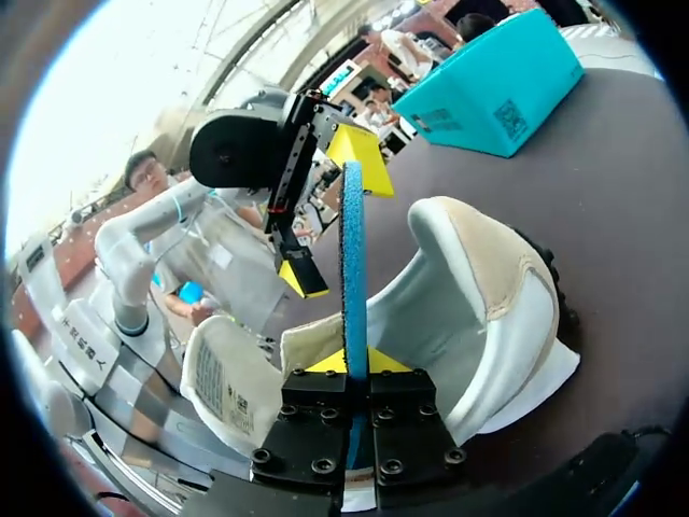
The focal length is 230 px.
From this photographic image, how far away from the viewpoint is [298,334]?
5.17 inches

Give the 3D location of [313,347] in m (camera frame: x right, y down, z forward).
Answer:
(-0.029, 0.051, 0.133)

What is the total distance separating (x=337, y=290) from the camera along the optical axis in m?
0.43

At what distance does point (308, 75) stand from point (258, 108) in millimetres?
7389

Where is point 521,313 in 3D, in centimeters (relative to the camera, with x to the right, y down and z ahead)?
(5.4, 1.6, 6.1)

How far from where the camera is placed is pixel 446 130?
342mm

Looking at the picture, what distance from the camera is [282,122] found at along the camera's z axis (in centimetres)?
13.8

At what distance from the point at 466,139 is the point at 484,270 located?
0.34 metres

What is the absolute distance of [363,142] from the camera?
0.342 feet

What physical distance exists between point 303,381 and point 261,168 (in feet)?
0.55

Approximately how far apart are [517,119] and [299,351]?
1.127 ft

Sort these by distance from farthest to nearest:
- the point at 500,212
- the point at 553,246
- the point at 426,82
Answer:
the point at 426,82 → the point at 500,212 → the point at 553,246

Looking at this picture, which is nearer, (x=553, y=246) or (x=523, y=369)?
(x=523, y=369)

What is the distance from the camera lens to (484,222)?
0.07 m

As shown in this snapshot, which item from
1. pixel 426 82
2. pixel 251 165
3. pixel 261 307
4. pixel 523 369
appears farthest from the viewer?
pixel 261 307

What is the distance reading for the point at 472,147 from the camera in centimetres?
30.7

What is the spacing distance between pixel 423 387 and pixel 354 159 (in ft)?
0.33

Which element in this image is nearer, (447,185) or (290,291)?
(447,185)

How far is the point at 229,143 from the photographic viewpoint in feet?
0.45

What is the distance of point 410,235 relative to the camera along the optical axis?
333 mm

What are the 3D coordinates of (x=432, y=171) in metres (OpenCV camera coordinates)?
(0.143, -0.184, 0.406)

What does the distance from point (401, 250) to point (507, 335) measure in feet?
0.89

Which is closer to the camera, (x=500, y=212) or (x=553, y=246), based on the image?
(x=553, y=246)
